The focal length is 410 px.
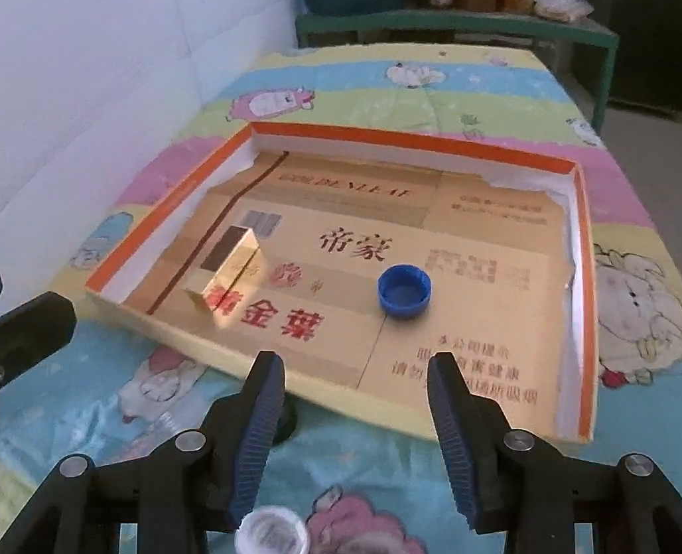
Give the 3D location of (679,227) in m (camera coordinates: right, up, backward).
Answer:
(1.081, 0.144, -0.971)

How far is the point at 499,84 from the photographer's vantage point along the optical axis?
0.475m

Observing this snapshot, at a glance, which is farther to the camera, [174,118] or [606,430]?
[174,118]

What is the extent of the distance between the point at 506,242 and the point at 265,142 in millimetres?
246

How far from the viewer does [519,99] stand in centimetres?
43.9

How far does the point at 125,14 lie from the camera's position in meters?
0.332

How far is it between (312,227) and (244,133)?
0.145 metres

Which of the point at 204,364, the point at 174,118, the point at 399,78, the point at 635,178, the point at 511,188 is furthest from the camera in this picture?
the point at 635,178

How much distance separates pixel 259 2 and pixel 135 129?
447mm

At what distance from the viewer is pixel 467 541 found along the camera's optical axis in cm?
14.5

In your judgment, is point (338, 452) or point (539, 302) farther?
point (539, 302)

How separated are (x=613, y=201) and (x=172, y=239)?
14.48 inches

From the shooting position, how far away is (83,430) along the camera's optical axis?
0.194 metres

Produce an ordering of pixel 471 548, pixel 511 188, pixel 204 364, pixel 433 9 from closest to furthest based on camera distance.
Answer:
pixel 471 548
pixel 204 364
pixel 511 188
pixel 433 9

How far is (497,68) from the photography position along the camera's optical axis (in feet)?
1.720

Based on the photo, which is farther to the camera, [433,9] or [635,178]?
[635,178]

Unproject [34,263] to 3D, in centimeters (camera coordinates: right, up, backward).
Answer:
(-26.2, 0.7, -27.8)

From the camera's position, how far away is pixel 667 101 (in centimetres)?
145.8

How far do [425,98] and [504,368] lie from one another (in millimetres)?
359

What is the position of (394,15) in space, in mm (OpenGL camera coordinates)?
(120, 608, -808)

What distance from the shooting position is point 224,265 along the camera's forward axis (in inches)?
9.89

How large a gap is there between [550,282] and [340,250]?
139 millimetres

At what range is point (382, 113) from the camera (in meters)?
0.426
